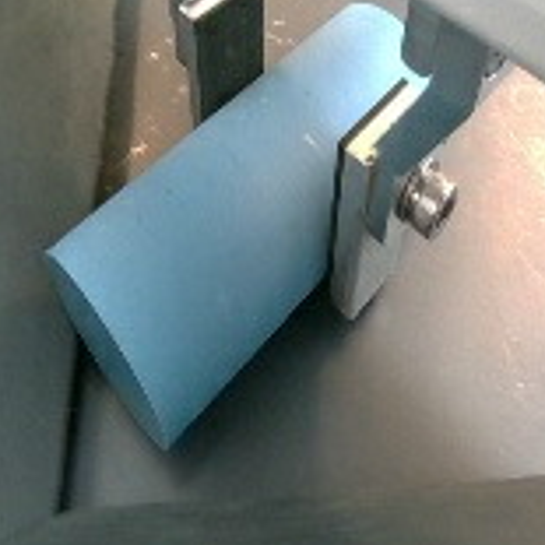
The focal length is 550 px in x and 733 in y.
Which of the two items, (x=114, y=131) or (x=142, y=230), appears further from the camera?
(x=114, y=131)

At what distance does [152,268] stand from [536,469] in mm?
94

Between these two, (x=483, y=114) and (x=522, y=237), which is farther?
(x=483, y=114)

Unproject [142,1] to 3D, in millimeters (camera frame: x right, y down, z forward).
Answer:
(-48, -75, 206)

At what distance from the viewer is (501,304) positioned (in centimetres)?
14.6

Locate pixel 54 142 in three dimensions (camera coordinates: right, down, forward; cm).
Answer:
(-5.8, -2.6, 14.7)

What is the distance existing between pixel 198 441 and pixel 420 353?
0.190ft

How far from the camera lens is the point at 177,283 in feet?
0.388

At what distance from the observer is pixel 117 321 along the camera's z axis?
0.113 m

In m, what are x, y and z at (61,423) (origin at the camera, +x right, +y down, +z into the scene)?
(-0.048, 0.026, 0.121)

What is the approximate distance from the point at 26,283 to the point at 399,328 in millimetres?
92

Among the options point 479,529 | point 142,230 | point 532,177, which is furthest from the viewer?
point 532,177

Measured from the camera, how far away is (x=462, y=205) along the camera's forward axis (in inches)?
6.34

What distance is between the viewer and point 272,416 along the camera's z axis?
0.132 metres

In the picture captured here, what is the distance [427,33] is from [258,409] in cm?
7.3

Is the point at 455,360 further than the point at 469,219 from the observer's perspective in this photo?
No

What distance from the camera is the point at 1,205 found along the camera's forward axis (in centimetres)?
12.9

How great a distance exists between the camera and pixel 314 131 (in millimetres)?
140

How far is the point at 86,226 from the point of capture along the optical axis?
0.124 m

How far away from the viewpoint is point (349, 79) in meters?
0.150

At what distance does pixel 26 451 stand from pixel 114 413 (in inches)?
0.93

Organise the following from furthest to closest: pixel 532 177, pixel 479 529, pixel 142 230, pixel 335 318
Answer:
pixel 532 177 → pixel 335 318 → pixel 142 230 → pixel 479 529
